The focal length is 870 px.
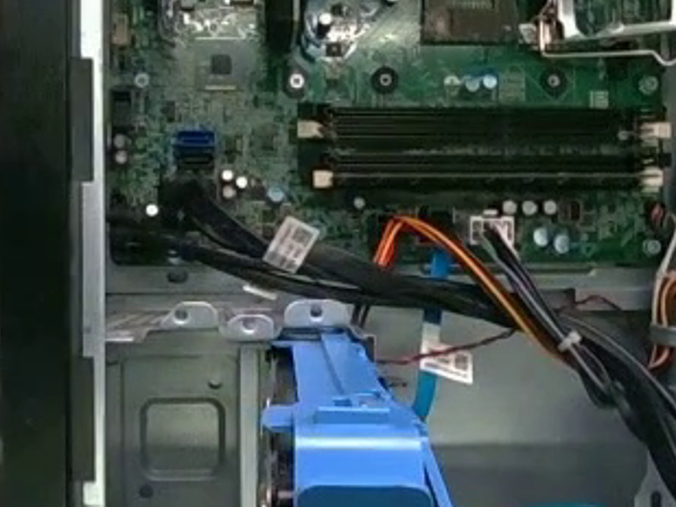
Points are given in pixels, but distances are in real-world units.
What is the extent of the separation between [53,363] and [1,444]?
0.93 inches

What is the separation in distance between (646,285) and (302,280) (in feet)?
0.570

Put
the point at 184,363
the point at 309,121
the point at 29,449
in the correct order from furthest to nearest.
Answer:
the point at 184,363, the point at 309,121, the point at 29,449

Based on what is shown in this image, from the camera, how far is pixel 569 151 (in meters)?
0.381

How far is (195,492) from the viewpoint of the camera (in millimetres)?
382

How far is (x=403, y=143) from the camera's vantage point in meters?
0.372

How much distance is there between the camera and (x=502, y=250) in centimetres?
34.5

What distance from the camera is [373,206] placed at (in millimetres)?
376

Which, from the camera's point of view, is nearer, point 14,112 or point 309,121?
point 14,112

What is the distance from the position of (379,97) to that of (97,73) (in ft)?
0.596

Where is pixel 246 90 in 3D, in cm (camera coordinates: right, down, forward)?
(-4.0, -7.0, 37.4)

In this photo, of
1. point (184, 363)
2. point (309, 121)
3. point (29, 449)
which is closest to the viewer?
point (29, 449)

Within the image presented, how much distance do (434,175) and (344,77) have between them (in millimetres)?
59

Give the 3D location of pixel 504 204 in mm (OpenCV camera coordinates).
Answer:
(70, -21, 373)

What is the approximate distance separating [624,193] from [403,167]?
0.102m

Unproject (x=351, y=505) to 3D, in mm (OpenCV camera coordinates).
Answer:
(2, 32, 110)

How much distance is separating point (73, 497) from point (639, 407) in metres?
0.202

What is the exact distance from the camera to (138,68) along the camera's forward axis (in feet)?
1.209

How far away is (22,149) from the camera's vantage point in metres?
0.210

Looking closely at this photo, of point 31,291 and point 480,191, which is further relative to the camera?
point 480,191

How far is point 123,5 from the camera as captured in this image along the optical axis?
0.369m

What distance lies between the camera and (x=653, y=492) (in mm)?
348

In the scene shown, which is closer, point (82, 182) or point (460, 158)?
point (82, 182)
